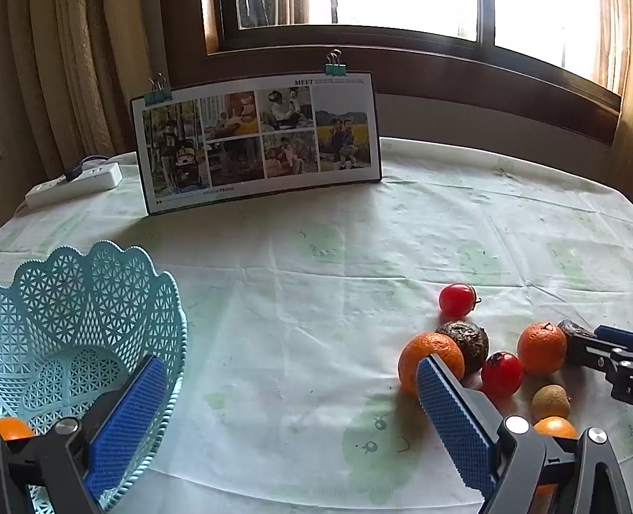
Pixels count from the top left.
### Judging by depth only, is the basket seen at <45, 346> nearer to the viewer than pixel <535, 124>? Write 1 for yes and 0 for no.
1

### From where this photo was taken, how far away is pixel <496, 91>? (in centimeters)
64.1 cm

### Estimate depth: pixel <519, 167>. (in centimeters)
45.4 cm

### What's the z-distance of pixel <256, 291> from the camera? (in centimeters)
24.8 cm

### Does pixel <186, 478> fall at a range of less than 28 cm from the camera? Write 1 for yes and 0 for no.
1

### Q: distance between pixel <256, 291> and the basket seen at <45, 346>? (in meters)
0.184 m

